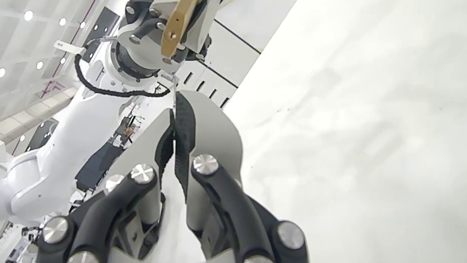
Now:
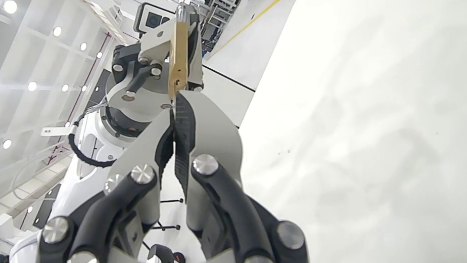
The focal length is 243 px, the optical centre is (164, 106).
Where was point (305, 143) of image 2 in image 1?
[297, 106]
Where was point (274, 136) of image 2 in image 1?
[269, 96]
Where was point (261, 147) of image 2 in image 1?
[255, 105]
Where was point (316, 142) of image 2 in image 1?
[308, 106]
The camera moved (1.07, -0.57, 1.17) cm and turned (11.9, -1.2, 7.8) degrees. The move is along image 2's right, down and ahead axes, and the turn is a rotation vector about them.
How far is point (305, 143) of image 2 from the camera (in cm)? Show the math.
Match in image 1: (297, 106)
Lens distortion: small
With the camera's turn undone = (297, 106) rotated by (-11.9, 1.2, -7.8) degrees = (308, 138)
Shift in y = 138 - 143 = -5 px, too small to triangulate
Depth by eye ~ 31.8 cm
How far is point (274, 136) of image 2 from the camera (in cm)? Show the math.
Match in image 1: (269, 96)
Lens distortion: small
With the camera's turn undone = (269, 96) rotated by (-11.9, 1.2, -7.8) degrees = (277, 132)
Shift in y = 132 - 136 = -4 px, too small to triangulate
Depth by eye ~ 40.2 cm
